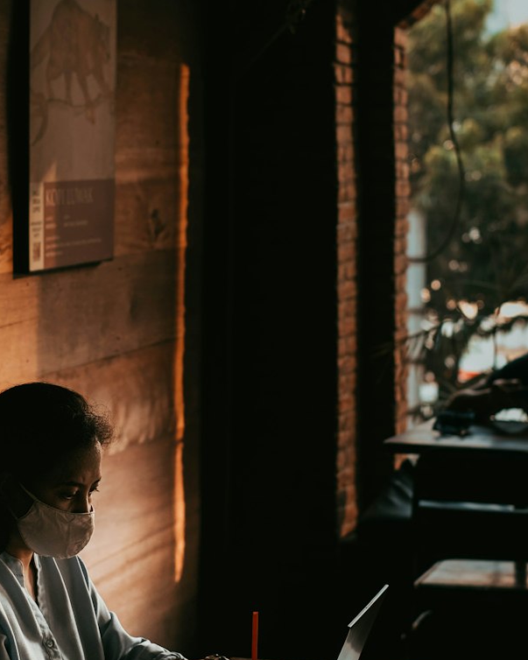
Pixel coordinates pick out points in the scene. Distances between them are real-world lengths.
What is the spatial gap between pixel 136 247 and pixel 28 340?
27.3 inches

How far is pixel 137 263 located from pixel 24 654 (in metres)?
2.04

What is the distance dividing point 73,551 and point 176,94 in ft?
7.69

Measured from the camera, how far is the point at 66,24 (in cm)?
361

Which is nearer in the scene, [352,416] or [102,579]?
[102,579]

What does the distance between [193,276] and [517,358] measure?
1147mm

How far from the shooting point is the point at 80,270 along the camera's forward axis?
381cm

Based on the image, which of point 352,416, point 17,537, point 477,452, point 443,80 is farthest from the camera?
point 443,80

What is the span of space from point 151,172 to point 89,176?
18.2 inches

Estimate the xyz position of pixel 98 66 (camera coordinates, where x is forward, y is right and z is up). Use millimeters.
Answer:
(3810, -435, 691)

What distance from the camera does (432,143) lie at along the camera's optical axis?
10195 mm

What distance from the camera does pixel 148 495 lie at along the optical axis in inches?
168

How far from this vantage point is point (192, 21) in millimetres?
4484

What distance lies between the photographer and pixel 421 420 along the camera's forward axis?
18.3 feet

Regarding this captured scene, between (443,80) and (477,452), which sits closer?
(477,452)

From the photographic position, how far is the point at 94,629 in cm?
249

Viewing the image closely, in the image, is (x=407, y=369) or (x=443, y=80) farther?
(x=443, y=80)

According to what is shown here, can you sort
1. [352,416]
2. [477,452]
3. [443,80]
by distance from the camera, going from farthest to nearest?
1. [443,80]
2. [352,416]
3. [477,452]

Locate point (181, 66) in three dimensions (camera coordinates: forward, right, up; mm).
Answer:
(4426, -251, 805)

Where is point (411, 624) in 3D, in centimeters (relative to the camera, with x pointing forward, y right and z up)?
(416, 42, -84)

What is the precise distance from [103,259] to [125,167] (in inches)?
12.3

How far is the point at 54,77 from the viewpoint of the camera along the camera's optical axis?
3.57m

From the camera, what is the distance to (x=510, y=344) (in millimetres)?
5921
